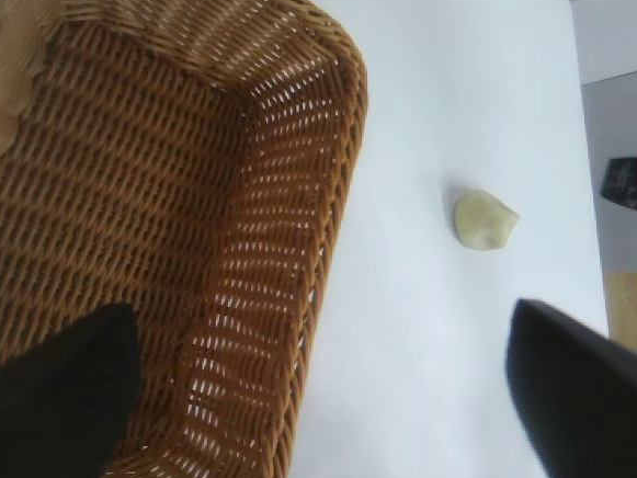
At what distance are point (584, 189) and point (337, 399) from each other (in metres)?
0.446

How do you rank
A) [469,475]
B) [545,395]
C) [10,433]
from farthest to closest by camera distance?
1. [469,475]
2. [545,395]
3. [10,433]

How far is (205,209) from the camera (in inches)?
13.68

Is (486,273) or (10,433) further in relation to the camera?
(486,273)

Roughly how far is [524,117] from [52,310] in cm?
50.1

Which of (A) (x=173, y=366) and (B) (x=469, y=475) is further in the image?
(B) (x=469, y=475)

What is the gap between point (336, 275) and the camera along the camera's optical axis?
0.417 metres

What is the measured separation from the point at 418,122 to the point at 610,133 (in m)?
0.377

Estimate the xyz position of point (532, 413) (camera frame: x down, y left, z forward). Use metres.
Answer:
(0.035, -0.043, 0.114)

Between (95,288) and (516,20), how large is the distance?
0.518 m

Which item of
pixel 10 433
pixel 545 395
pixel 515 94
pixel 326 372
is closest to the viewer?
pixel 10 433

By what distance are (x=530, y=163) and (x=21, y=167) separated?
493 mm

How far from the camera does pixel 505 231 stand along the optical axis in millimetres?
491

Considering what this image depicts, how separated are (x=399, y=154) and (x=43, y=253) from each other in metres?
0.285

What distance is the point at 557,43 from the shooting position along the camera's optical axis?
0.660 m

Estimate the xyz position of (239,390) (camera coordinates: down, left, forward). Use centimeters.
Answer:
(7.9, 4.1, 29.9)

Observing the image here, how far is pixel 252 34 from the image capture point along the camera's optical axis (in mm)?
303

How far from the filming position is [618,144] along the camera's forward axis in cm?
72.4

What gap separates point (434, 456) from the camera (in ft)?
1.556

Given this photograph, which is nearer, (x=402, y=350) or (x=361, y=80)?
(x=361, y=80)

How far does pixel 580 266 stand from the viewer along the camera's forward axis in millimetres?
659

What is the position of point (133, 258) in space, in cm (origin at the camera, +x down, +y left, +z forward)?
(1.1, 10.2, 31.7)

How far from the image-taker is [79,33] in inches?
11.90
